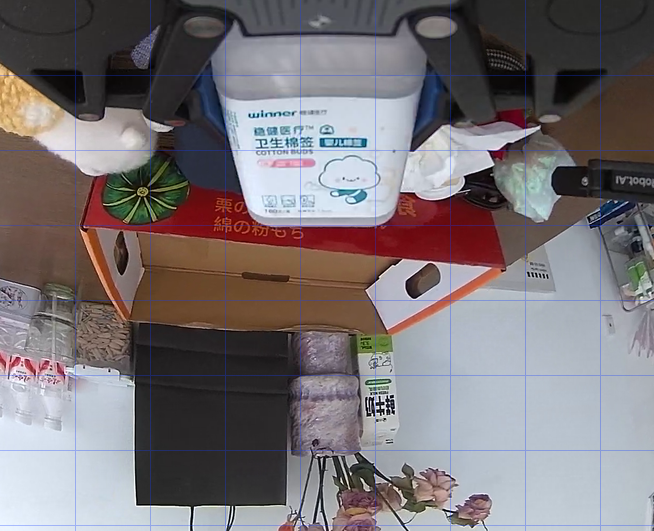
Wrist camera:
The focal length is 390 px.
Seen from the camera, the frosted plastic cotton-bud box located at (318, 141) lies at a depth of 10 cm.
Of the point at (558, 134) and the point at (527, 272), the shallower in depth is the point at (558, 134).
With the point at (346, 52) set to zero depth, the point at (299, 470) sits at 60 cm.
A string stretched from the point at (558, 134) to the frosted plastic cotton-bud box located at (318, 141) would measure 25 cm.
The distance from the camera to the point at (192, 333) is 61 cm.
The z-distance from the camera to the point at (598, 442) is 105 cm.
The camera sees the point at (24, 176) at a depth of 26 cm.
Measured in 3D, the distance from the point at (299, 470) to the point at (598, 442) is 111 cm.
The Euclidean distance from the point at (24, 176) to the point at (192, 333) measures 40 cm.
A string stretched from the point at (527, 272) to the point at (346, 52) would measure 129 cm.
